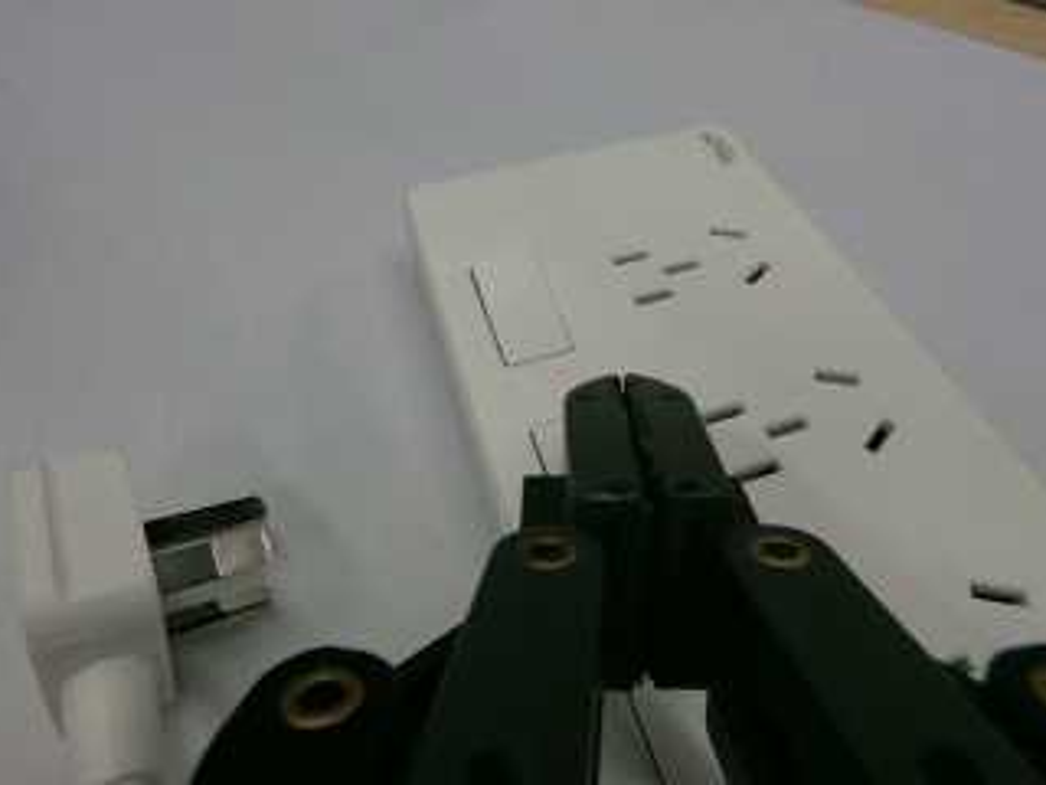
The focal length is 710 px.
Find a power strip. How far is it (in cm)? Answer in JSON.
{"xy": [622, 260], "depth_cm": 15.1}
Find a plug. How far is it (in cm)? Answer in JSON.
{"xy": [102, 564], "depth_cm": 10.0}
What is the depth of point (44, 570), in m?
0.10
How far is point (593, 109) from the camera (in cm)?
23.6
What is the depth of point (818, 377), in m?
0.13
